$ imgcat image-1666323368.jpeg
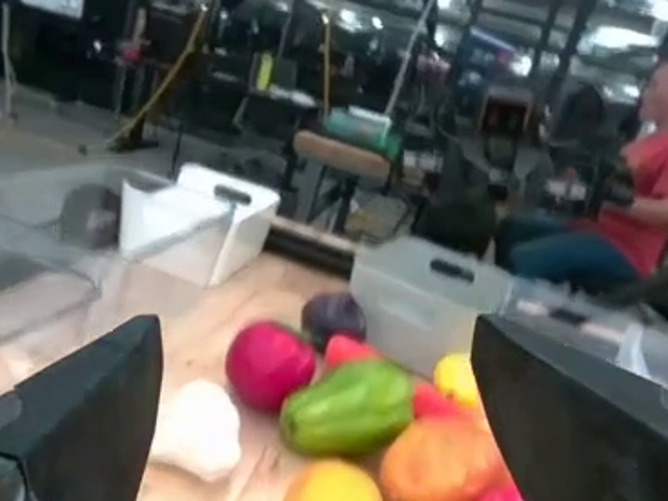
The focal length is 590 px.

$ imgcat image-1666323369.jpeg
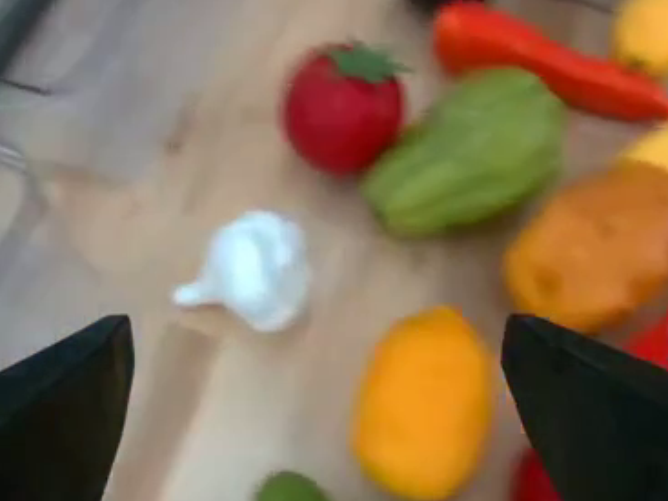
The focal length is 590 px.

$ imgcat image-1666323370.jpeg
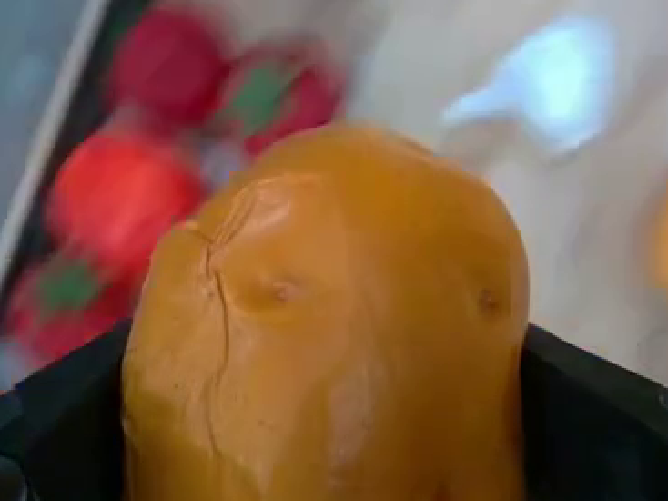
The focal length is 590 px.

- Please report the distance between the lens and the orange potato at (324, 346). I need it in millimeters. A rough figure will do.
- 76 mm
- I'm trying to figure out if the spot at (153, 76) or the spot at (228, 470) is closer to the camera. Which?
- The spot at (228, 470)
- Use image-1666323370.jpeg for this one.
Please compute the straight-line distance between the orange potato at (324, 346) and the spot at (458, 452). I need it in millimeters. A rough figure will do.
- 24 mm
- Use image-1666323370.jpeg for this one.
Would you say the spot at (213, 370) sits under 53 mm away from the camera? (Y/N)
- N
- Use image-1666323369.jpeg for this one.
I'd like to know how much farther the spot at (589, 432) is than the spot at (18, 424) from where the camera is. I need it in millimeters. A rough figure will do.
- 23 mm
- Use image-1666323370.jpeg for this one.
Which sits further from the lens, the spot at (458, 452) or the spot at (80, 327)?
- The spot at (80, 327)
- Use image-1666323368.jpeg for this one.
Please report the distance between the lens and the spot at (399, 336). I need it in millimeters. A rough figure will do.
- 568 mm
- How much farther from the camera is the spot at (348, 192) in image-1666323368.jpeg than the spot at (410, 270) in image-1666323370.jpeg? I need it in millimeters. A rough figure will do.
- 2866 mm
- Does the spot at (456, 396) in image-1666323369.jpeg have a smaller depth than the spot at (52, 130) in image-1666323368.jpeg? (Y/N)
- Y
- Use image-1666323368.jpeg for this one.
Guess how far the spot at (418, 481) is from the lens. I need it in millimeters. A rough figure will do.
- 365 mm
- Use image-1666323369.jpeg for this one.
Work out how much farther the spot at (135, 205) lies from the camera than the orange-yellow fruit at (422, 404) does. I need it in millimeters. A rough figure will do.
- 104 mm
